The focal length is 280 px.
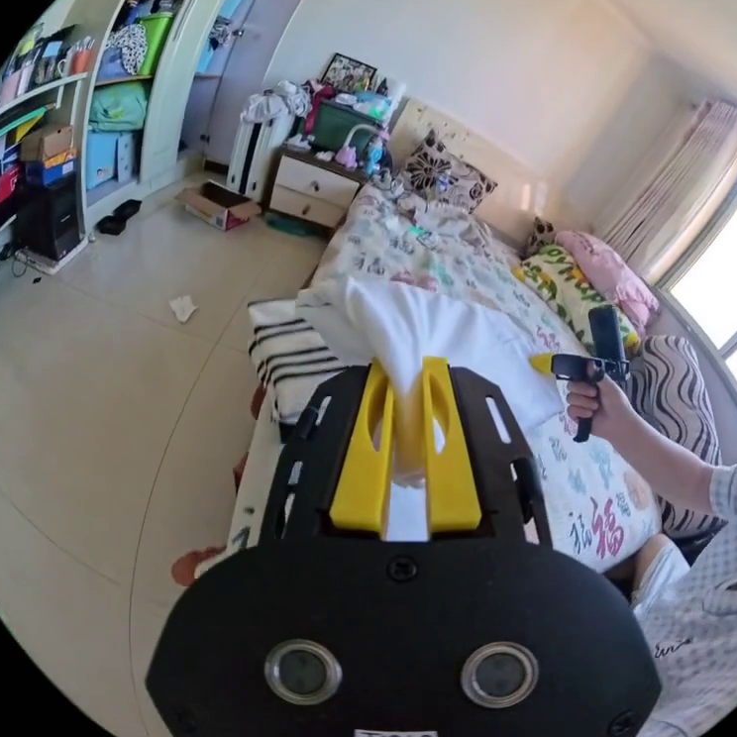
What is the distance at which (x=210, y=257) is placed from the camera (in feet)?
3.90

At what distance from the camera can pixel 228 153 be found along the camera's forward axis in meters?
1.53

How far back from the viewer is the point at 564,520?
46.5 cm

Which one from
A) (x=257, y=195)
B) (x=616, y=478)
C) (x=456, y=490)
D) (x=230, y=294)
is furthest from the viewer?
(x=257, y=195)

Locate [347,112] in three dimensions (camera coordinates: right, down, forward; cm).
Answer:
(-18.1, -142.8, 116.5)

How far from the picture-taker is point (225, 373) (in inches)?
35.63

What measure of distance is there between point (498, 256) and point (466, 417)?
1.65m

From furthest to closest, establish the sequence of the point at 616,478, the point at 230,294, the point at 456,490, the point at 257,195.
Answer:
1. the point at 257,195
2. the point at 230,294
3. the point at 616,478
4. the point at 456,490

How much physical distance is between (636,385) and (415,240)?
1369 mm

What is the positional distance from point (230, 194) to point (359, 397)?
1.79 metres

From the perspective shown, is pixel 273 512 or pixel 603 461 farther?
pixel 603 461

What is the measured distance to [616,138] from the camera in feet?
3.60

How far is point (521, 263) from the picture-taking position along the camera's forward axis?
1470 millimetres

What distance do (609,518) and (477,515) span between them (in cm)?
83.3

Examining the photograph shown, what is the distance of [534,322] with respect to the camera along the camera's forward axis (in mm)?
1029

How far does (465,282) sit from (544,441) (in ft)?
2.17

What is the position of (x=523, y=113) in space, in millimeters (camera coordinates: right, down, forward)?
(1005, -1774, 1205)

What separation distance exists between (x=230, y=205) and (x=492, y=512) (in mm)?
1783

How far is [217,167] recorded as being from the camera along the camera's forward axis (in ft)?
5.32

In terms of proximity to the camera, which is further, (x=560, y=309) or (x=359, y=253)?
(x=560, y=309)

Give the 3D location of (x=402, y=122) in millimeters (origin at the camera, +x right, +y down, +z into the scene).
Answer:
(163, -1608, 1376)

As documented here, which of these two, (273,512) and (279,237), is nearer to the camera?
(273,512)

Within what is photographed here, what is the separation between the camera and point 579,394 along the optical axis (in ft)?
1.06
